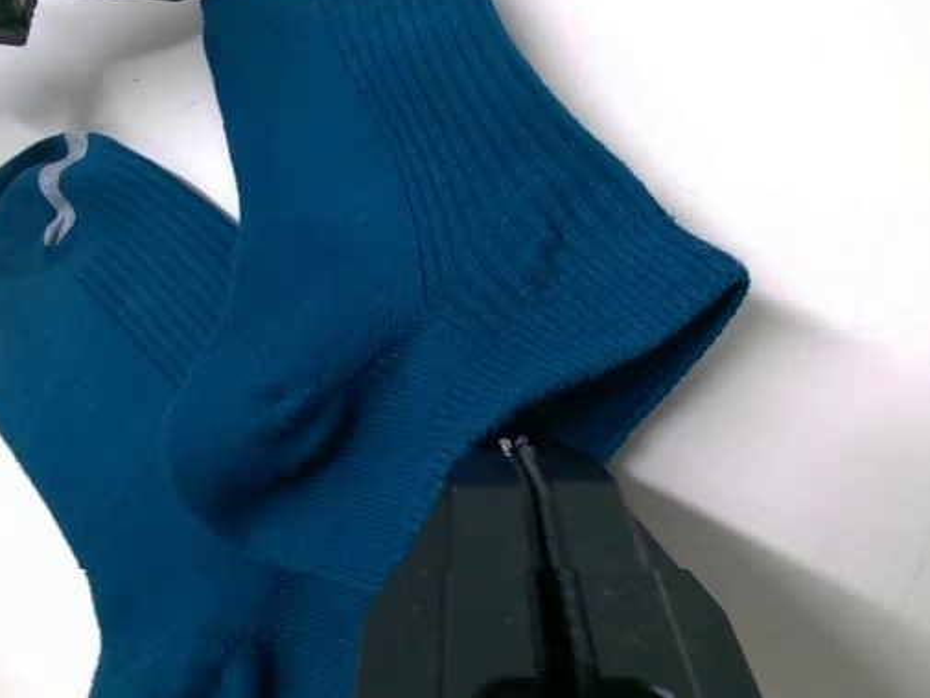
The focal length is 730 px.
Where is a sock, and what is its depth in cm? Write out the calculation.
Pixel: (453, 267)
Endpoints: (165, 440), (553, 98)
Size in pixels = sqrt((553 - 165)**2 + (440 - 98)**2) = 517 px
Physical size ~ 9.1 cm
Depth = focal length * physical size / size in pixels = 730 * 9.1 / 517 = 12.8 cm
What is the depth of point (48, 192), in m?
0.19
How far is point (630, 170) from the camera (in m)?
0.12
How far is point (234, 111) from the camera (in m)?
0.17
